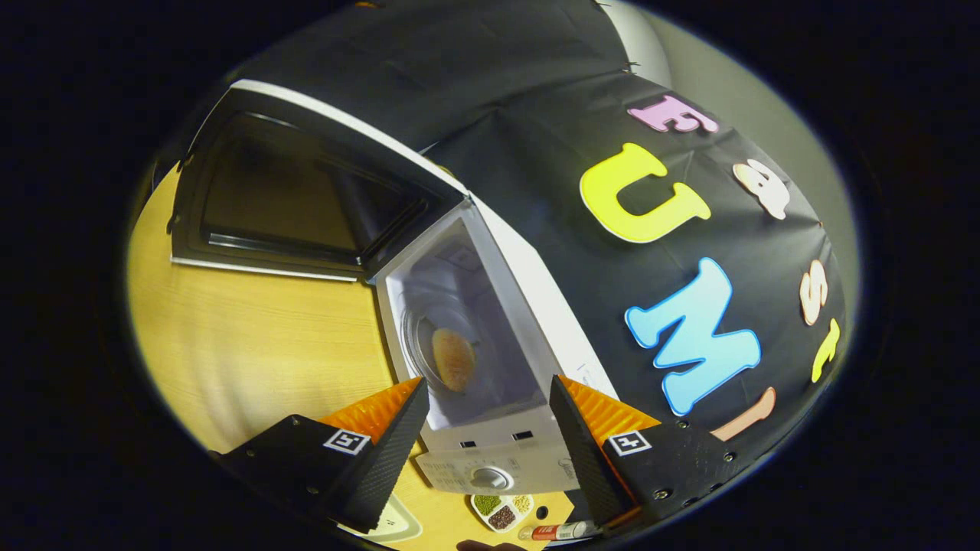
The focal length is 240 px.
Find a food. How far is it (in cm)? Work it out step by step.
Pixel: (454, 359)
Endpoints: (434, 360), (475, 360)
Size in the image = 475 - 434 = 41 px
True size ≈ 6.0 cm
Depth = focal length * true size / size in the image = 240 * 6.0 / 41 = 35.1 cm
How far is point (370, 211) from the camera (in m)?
0.254
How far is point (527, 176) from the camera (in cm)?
65.5
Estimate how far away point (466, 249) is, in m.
0.388
